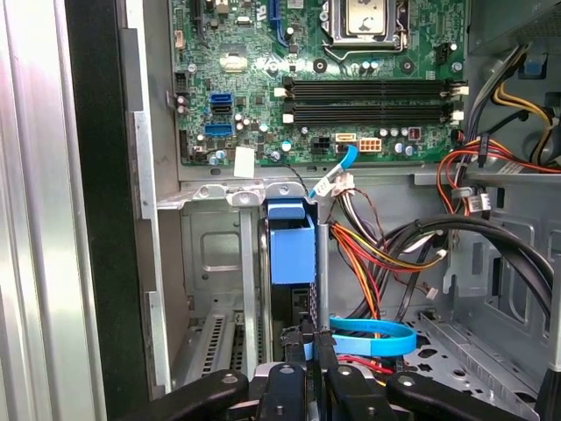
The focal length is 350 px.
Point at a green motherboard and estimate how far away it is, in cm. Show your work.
Pixel: (242, 50)
Endpoints: (174, 82), (454, 82)
Size in the image = 454 − 174 = 280 px
Real size ≈ 23.1 cm
Depth = focal length × real size ÷ size in the image = 350 × 23.1 ÷ 280 = 28.9 cm
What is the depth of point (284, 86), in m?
0.28
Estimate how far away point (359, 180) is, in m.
0.31
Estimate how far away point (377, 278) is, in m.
0.27
